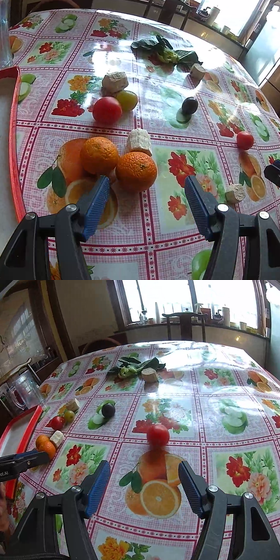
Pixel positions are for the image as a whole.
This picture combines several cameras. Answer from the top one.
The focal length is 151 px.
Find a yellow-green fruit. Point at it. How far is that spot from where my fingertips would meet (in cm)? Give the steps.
Where the fingertips would meet: at (146, 178), depth ≈ 13.1 cm
Yellow-green fruit: at (127, 99), depth ≈ 17.8 cm
Forward = object depth - fingertip depth = 17.8 - 13.1 = 4.7 cm
Right of the fingertips ≈ -2.4 cm
Down from the fingertips ≈ -8.3 cm
Straight-line distance = √(forward² + right² + down²) = √(4.7² + (-2.4)² + (-8.3)²) = 9.8 cm
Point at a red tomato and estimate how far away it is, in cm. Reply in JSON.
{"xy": [107, 109], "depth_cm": 15.2}
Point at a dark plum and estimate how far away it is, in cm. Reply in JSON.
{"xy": [189, 105], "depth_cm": 21.4}
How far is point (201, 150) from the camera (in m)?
0.193
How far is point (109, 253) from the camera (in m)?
0.096
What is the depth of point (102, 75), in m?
0.220
